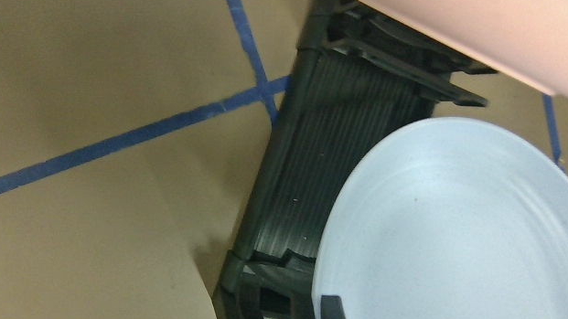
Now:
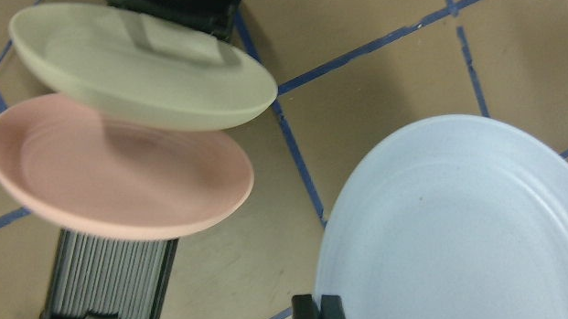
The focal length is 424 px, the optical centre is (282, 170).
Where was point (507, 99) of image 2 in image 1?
out of view
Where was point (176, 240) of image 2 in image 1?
hidden
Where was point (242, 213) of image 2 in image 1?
hidden
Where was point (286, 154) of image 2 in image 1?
hidden
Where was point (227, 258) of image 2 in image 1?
hidden
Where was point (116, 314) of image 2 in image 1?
hidden
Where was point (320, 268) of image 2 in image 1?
moved
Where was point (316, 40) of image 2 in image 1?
out of view
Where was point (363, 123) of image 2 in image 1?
out of view
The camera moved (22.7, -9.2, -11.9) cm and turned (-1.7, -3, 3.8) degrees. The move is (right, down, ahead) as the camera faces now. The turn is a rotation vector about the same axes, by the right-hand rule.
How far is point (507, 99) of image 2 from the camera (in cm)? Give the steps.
In image 1: out of view, so can't triangulate
Depth by eye ≈ 53.6 cm
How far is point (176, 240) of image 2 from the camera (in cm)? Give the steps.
In image 1: hidden, so can't triangulate
Depth by eye ≈ 43.9 cm
